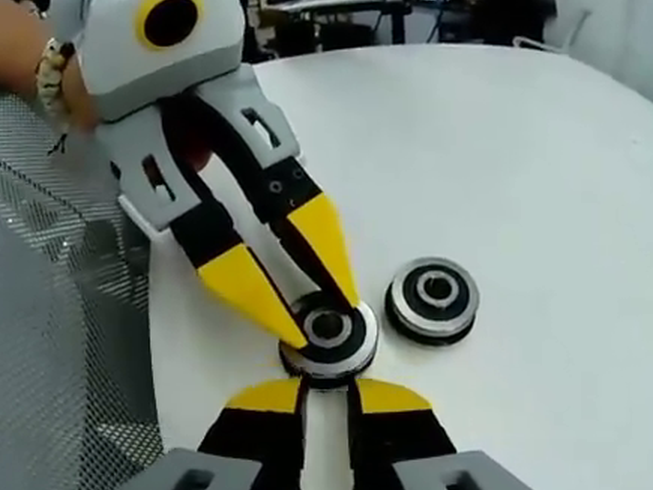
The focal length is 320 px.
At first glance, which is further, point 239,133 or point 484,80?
point 484,80

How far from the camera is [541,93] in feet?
1.22

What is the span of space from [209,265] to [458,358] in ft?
0.37

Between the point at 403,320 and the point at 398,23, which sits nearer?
the point at 403,320

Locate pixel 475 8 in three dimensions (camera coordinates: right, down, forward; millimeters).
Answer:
(927, -1440, 1394)

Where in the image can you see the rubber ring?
[365, 346]

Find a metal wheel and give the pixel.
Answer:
[329,332]

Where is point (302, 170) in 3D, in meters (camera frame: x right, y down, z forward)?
(-0.010, -0.031, 0.130)

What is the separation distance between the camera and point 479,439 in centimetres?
10.3

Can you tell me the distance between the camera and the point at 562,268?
0.514ft

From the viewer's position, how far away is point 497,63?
48.9 cm

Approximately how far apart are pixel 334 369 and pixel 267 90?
375mm

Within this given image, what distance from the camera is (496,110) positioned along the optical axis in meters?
0.31

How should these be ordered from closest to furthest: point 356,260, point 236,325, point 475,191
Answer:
point 236,325 → point 356,260 → point 475,191

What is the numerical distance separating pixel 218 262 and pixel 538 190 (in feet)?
0.77

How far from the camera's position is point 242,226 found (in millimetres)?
201

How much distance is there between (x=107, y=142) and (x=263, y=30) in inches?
164.35

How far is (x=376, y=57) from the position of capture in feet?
1.60

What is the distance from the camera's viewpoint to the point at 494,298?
0.492 ft
